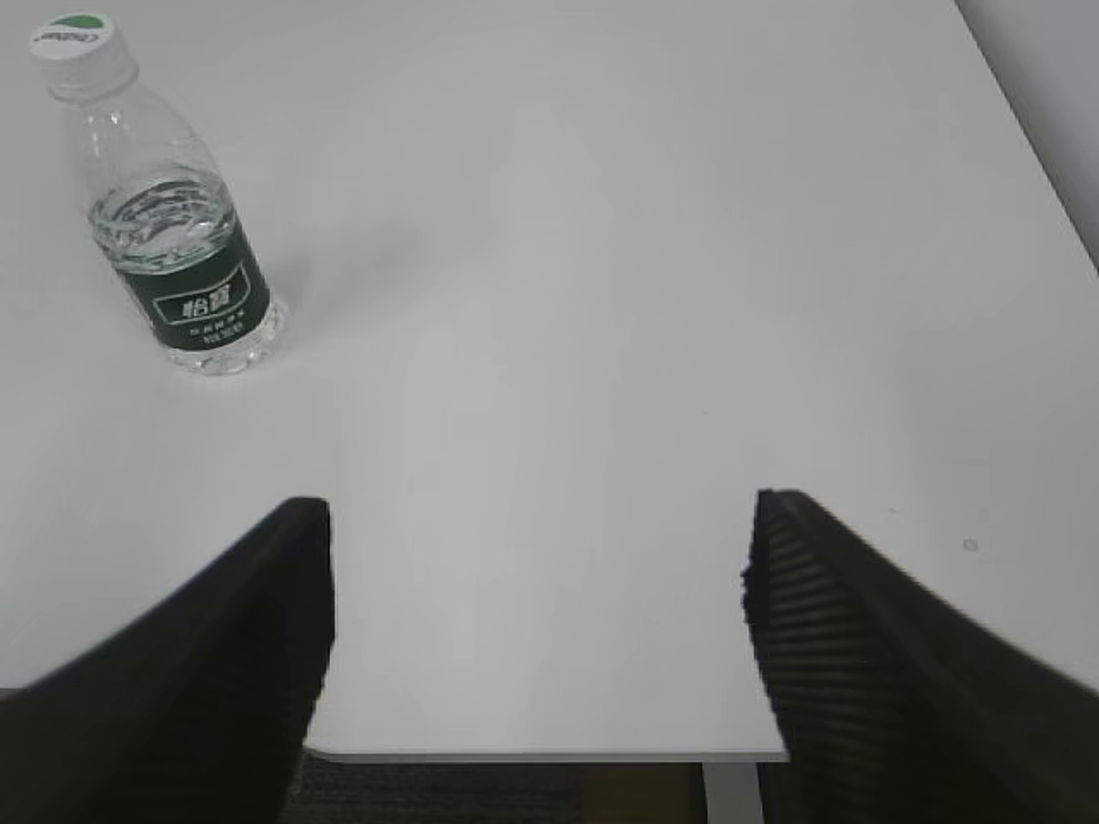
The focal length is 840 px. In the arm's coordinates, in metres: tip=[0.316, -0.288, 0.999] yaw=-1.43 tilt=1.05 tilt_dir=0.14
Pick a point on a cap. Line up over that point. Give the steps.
Cap: pixel (78, 42)
Where the gripper would land: (533, 822)
Offset right in the picture ≈ -0.166 m
Offset up in the picture ≈ 0.233 m
Picture right, in the arm's axes = (cos(yaw), sin(yaw)) = (cos(-1.43), sin(-1.43)) = (0.140, -0.990)
Picture up, in the arm's axes = (-sin(yaw), cos(yaw)) = (0.990, 0.140)
Move = offset right · picture right + offset up · picture up = -0.166 · (0.140, -0.990) + 0.233 · (0.990, 0.140) = (0.207, 0.197) m
New position = tip + move = (0.316, -0.288) + (0.207, 0.197) = (0.523, -0.091) m
Distance to move = √(0.207² + 0.197²) = 0.286 m
Lined up before moving (within 0.02 m)? 0.286 ≥ 0.02, so no
